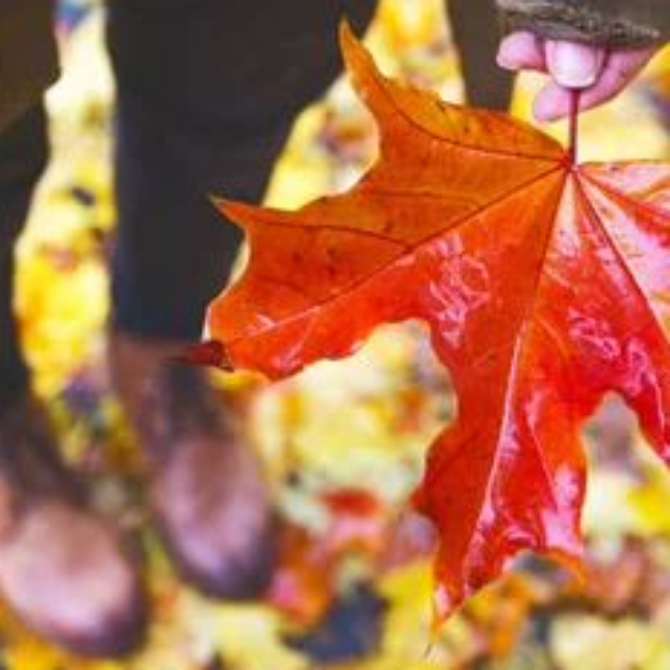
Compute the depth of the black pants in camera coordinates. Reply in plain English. Looks like 105.0 cm.
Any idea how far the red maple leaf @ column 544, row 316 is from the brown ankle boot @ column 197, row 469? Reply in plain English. About 54.2 cm.
